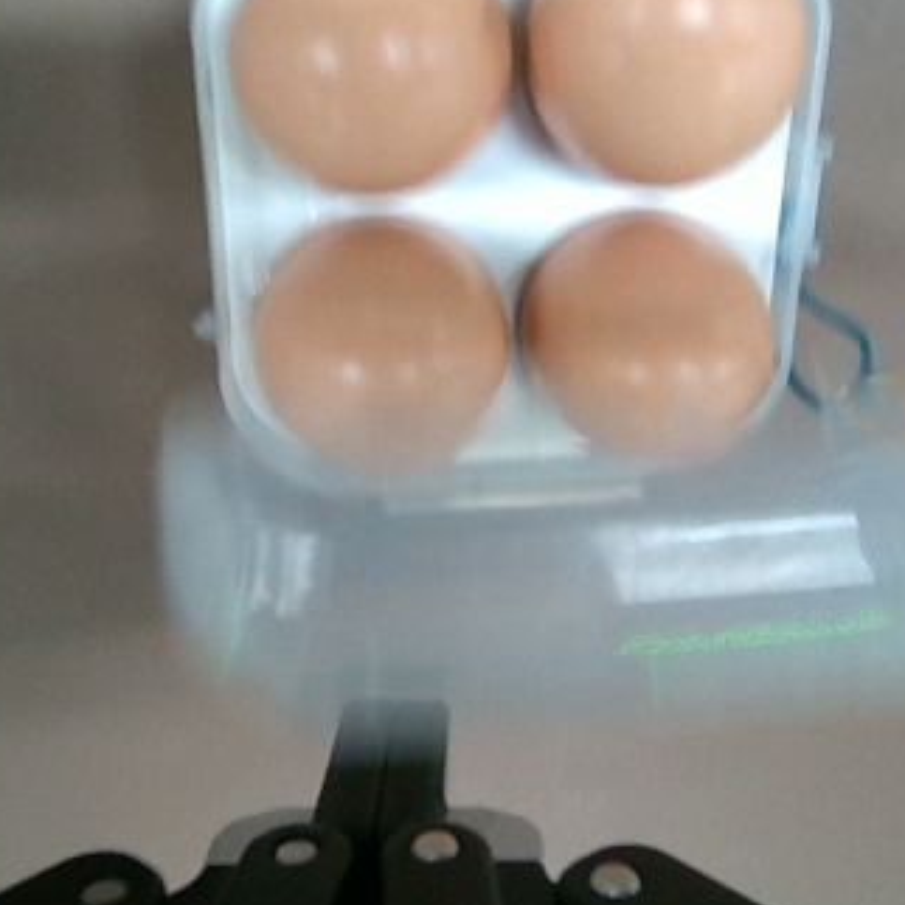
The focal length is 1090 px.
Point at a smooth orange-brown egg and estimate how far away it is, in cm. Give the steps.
Location: (645, 327)
Edges: (557, 243), (740, 425)
Apparent span = √((740 − 557)² + (425 − 243)²) = 258 px
Actual span ≈ 4.4 cm
Depth = focal length × actual span ÷ apparent span = 1090 × 4.4 ÷ 258 = 18.6 cm
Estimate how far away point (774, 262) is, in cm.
19.7
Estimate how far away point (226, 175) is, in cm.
17.6
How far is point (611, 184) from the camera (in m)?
0.18
